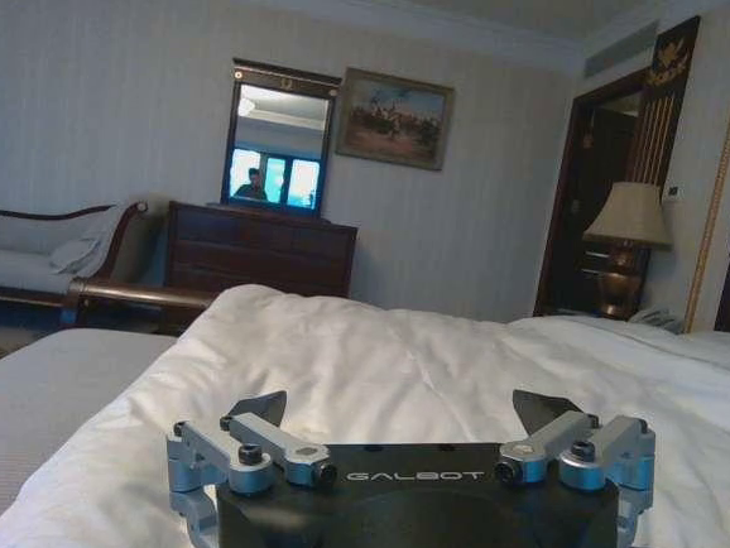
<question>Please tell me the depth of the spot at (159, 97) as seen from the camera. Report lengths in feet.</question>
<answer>11.1 feet.</answer>
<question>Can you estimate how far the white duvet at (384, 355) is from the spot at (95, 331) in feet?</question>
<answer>3.3 feet.</answer>
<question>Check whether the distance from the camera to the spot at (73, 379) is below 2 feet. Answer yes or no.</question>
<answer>No.</answer>
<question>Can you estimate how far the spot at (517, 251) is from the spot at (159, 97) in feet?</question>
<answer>9.2 feet.</answer>
